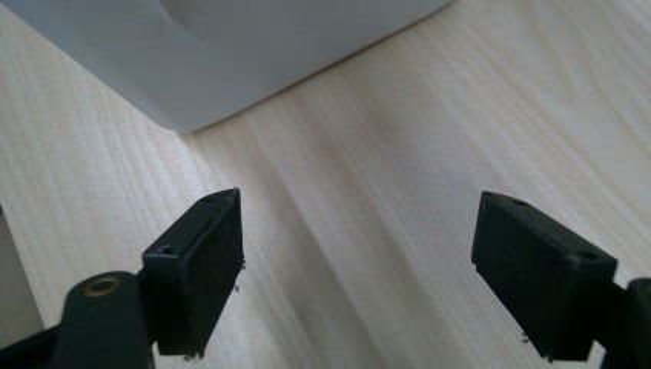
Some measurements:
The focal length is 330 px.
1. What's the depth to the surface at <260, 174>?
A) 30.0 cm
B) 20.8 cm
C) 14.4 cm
C
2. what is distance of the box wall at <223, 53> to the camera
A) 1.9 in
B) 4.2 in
B
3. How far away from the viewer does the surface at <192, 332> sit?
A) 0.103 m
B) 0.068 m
B
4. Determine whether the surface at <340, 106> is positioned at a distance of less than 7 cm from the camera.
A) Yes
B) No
B
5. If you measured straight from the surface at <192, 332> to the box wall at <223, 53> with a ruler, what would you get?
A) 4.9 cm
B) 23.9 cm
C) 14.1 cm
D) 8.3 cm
D
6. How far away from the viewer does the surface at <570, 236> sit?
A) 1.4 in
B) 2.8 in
B
